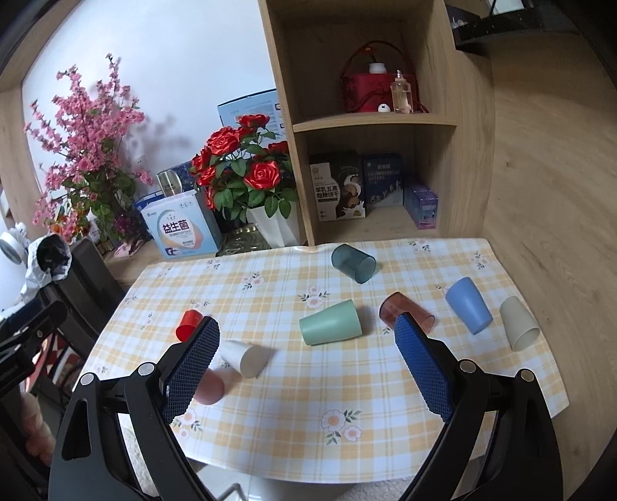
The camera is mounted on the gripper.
Please tell me the depth of the yellow checked cloth located at 347,390 as seen from the camera. Answer in a sentence.
The distance from the camera to the yellow checked cloth located at 347,390 is 35.3 cm.

what is distance of the spot at pixel 418,110 to the camera
Answer in a sentence.
The distance between the lens and the spot at pixel 418,110 is 56.7 cm.

What's the distance to the wooden shelf located at 371,120 from the camera position? Answer in a sentence.
Seen from the camera, the wooden shelf located at 371,120 lies at a depth of 46.2 cm.

In this picture, how far from the camera is the spot at pixel 155,278? Answer in a sentence.
The depth of the spot at pixel 155,278 is 73.0 cm.

Estimate how far from the lens the spot at pixel 441,420 is. Answer in a sentence.
Seen from the camera, the spot at pixel 441,420 lies at a depth of 26.4 cm.

In three-dimensional space, how far apart are the spot at pixel 316,240 and the wooden shelf located at 371,120? Answer in a sentence.
The spot at pixel 316,240 and the wooden shelf located at 371,120 are 37.5 cm apart.

Quick one: depth of the spot at pixel 502,290? Answer in a sentence.
From where the picture was taken, the spot at pixel 502,290 is about 43.2 cm away.

